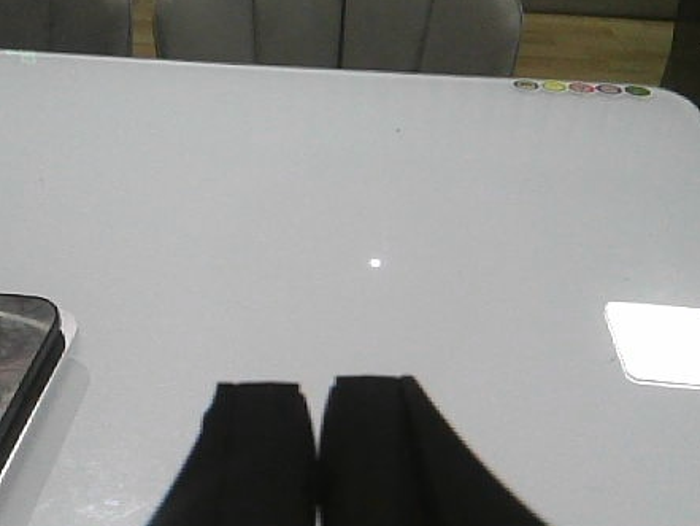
Out of the point at (107,15) and the point at (408,431), which one is the farther away? the point at (107,15)
Depth reading at the point at (154,80)? Answer in millimetres. 778 millimeters
Calculate the distance from the point at (107,15) to the point at (178,235). Answer in millimetres. 547 millimeters
If I'm looking through this camera, how far away is the point at (497,326)? Answer in millimetres. 504 millimeters
Depth reading at the point at (430,377)? Answer in millimetres. 463 millimeters
Between the point at (178,235) and the point at (511,81), what's closest to the camera? the point at (178,235)
Measure how far the point at (497,326) and the point at (511,81) are from each other. Answer in millimetres. 388 millimeters
